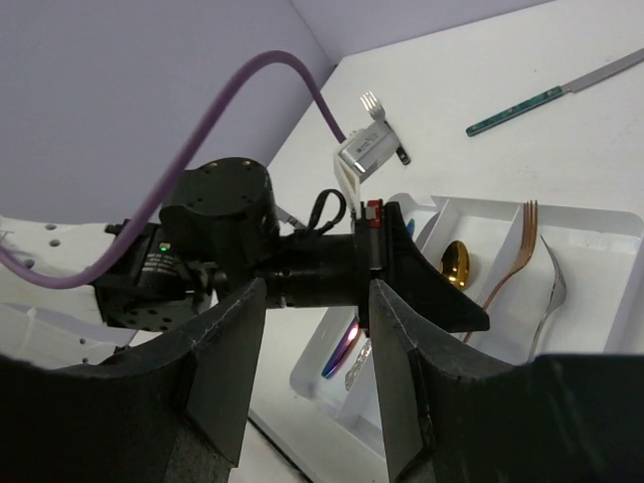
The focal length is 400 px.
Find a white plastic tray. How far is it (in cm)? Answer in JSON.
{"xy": [596, 244], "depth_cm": 34.5}
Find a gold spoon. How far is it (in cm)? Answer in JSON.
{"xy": [455, 261], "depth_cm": 40.2}
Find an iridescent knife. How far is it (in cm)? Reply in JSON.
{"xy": [470, 130], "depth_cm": 51.5}
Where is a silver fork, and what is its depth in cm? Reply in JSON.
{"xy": [559, 289], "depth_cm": 34.0}
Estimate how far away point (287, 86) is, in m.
0.906
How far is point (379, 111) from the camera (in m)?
0.679
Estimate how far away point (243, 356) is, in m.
0.114
